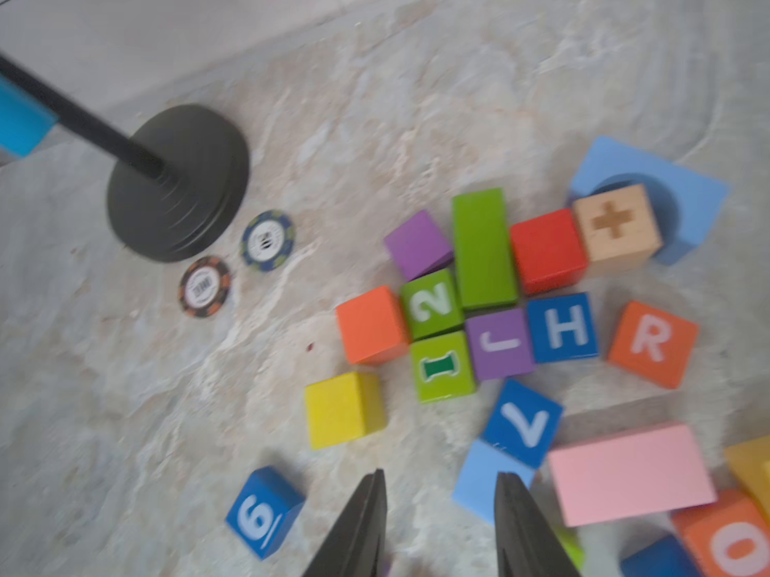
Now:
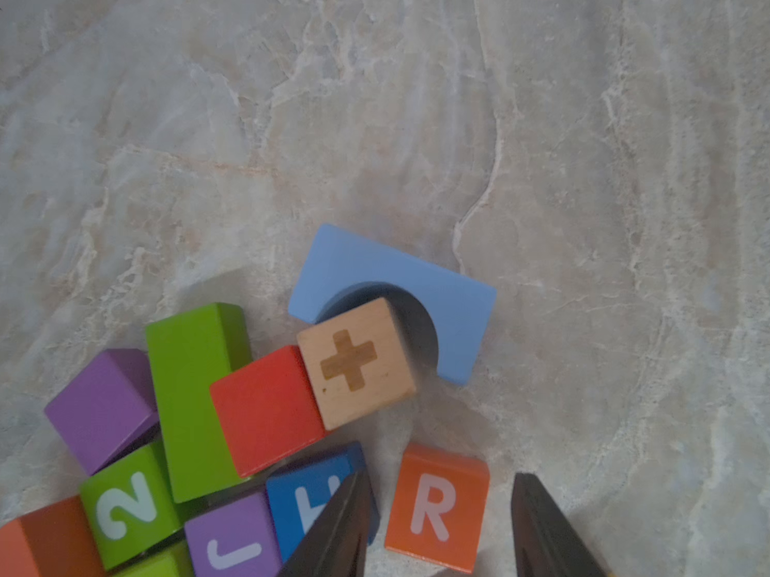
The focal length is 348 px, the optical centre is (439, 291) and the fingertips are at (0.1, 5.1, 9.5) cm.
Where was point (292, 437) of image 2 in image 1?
[566, 262]
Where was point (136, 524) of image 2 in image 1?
[436, 314]
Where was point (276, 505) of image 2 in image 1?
[532, 317]
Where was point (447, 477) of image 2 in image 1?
[665, 320]
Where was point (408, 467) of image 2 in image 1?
[632, 310]
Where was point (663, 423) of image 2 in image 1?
out of view
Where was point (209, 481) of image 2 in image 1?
[489, 294]
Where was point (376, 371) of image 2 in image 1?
[631, 228]
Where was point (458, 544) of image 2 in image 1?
[666, 369]
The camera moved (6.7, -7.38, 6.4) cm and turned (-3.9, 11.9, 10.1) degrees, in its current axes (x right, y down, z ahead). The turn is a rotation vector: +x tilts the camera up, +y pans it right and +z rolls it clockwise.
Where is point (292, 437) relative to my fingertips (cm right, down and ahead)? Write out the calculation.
In image 1: (566, 262)
Lens distortion: small
With the camera's turn undone = (566, 262) rotated by (3.9, -11.9, -10.1) degrees = (481, 225)
Shift in y = 225 - 437 = -212 px
Pixels from centre = 225 - 291 = -66 px
Depth = (focal length · move down - pixels from centre · move ahead) / shift = (348 · (-7.38) - (-66) · 6.4) / (-212) = (-2568.24 - (-422.4)) / (-212) = -2145.84 / (-212) = 10.1 cm
Right of the camera ≈ -4.2 cm
Down from the camera ≈ 3.9 cm
From the fingertips = (right, down, depth) - fingertips = (-4.2, 3.9, 10.1) - (0.1, 5.1, 9.5) = (-4.3, -1.2, 0.6) cm
Between the fingers? maybe
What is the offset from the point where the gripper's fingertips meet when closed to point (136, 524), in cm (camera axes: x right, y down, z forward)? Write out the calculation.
In image 1: (436, 314)
Lens distortion: small
With the camera's turn undone = (436, 314) rotated by (3.9, -11.9, -10.1) degrees = (365, 297)
Shift in x = 365 - 136 = 229 px
Pixels from centre = 365 - 439 = -74 px
Depth = (focal length · move right - pixels from centre · move ahead) / shift = (348 · 6.7 - (-74) · 6.4) / 229 = (2331.6 - (-473.6)) / 229 = 2805.2 / 229 = 12.2 cm
Right of the camera ≈ -10.7 cm
Down from the camera ≈ 7.6 cm
From the fingertips = (right, down, depth) - fingertips = (-10.7, 7.6, 12.2) - (0.1, 5.1, 9.5) = (-10.8, 2.5, 2.7) cm
Between the fingers? no
